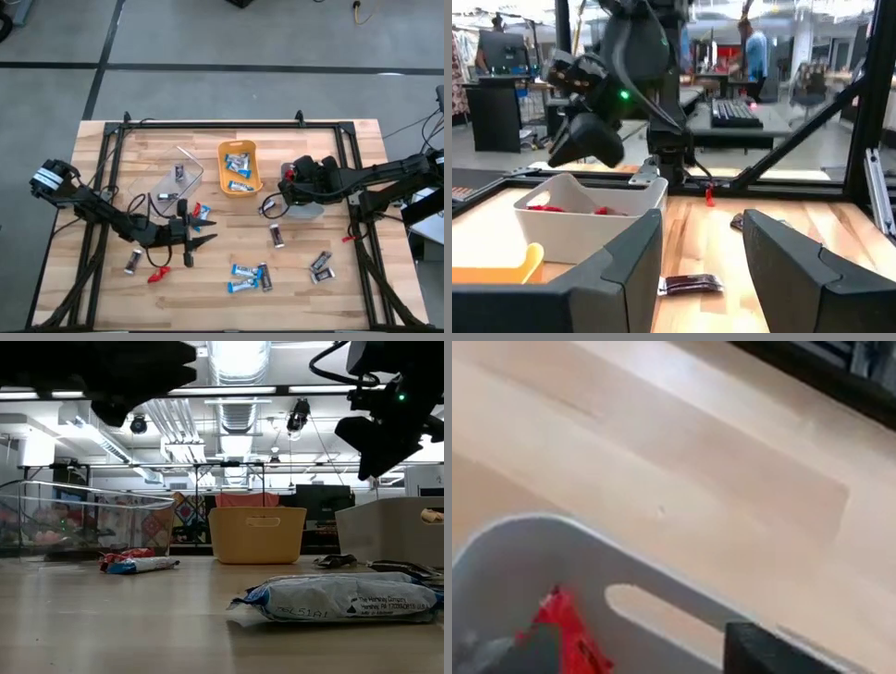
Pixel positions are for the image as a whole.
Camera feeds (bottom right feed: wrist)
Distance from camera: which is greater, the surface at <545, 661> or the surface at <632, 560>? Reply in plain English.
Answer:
Out of the surface at <545, 661> and the surface at <632, 560>, the one further from the camera is the surface at <632, 560>.
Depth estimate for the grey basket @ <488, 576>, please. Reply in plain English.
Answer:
The depth of the grey basket @ <488, 576> is 178mm.
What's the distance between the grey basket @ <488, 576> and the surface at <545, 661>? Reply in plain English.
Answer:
The straight-line distance between the grey basket @ <488, 576> and the surface at <545, 661> is 97mm.
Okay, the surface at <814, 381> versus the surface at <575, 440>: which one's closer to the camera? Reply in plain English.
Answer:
Between the surface at <814, 381> and the surface at <575, 440>, the one that comes first in depth is the surface at <575, 440>.
